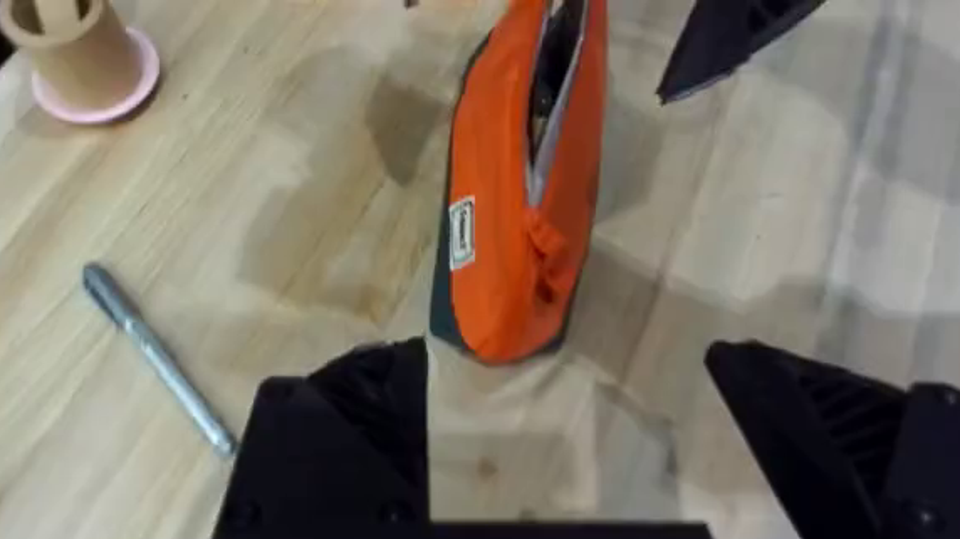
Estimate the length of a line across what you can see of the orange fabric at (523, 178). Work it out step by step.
Real span ~ 7.6 cm
Endpoints: (452, 174), (596, 184)
Span in the image = sqrt((596 - 452)**2 + (184 - 174)**2) = 144 px
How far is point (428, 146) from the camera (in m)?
0.395
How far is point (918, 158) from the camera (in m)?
0.403
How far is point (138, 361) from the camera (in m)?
0.343
